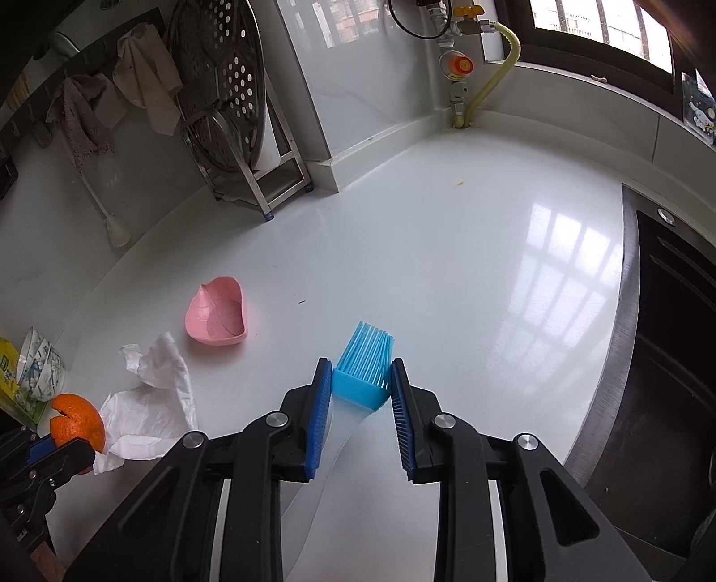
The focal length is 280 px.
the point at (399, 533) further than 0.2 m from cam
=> Nope
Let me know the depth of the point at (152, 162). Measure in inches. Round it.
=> ~13 in
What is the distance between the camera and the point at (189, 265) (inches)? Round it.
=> ~12 in
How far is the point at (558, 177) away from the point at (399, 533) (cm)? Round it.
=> ~40 cm
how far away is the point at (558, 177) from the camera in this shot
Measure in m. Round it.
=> ~0.26 m
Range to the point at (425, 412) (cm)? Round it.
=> ~9 cm
